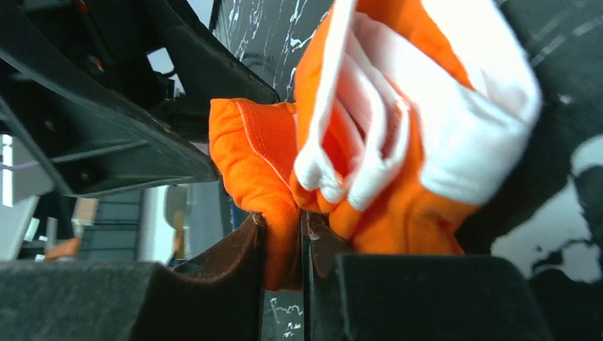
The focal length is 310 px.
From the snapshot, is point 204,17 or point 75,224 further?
point 75,224

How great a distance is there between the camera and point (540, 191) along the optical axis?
7.3cm

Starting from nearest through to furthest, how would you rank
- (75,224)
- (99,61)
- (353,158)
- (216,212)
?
(353,158)
(99,61)
(216,212)
(75,224)

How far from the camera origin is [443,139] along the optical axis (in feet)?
0.27

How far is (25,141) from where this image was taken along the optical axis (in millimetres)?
142

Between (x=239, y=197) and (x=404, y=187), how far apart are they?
71mm

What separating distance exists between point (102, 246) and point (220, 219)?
268.4cm

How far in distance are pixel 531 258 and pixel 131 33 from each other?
0.23 m

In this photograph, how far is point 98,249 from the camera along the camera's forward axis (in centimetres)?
252.9

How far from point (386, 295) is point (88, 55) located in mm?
218

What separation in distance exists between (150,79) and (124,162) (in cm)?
8.5

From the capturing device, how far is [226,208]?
1.246 feet

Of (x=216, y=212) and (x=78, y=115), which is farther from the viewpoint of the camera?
(x=216, y=212)

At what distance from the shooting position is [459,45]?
89 millimetres

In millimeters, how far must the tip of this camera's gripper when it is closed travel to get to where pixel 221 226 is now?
276

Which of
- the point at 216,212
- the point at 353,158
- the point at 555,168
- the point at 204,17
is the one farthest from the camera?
the point at 204,17

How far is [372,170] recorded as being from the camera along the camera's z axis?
88 millimetres

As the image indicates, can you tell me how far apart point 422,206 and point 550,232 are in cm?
2.9

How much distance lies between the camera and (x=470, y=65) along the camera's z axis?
8.5 cm

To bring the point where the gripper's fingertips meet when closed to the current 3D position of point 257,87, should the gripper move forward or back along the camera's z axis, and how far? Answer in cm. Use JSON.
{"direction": "forward", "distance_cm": 5.1}

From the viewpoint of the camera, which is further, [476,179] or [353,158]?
[353,158]

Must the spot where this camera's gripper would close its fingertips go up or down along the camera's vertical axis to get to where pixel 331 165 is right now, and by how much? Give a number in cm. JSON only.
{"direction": "up", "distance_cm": 2.0}

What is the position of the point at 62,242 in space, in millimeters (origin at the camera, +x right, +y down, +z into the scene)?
(-1996, 576, 2544)

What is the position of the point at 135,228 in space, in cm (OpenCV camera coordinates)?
(-141.3, 46.4, 259.7)

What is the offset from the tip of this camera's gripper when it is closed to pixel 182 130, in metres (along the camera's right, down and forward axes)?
(-0.080, -0.049, 0.077)

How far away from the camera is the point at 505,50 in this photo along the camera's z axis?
0.260ft

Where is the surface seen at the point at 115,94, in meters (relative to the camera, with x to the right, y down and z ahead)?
(-0.086, -0.036, 0.140)
